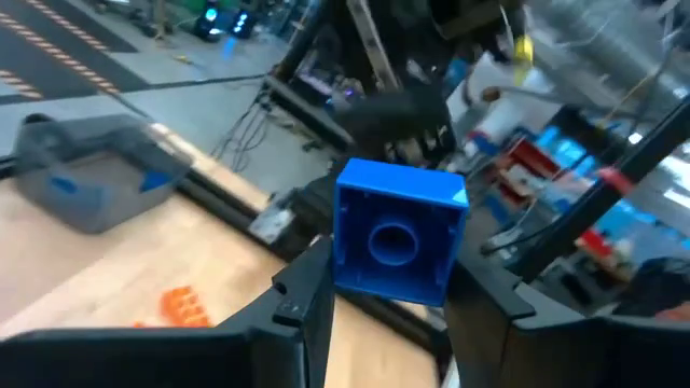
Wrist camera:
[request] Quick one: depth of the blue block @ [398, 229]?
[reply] The camera sees the blue block @ [398, 229] at a depth of 3.8 inches.
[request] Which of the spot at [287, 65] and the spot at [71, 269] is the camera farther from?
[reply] When the spot at [287, 65] and the spot at [71, 269] are compared by camera distance, the farther is the spot at [287, 65].
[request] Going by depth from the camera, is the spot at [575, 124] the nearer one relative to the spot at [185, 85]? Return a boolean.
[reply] False
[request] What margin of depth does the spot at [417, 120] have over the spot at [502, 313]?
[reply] Depth-wise, the spot at [417, 120] exceeds the spot at [502, 313] by 5.2 inches.
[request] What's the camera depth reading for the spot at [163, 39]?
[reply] The depth of the spot at [163, 39] is 146.9 inches.
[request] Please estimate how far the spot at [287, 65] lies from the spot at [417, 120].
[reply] Taking depth into account, the spot at [287, 65] and the spot at [417, 120] are 39.8 inches apart.
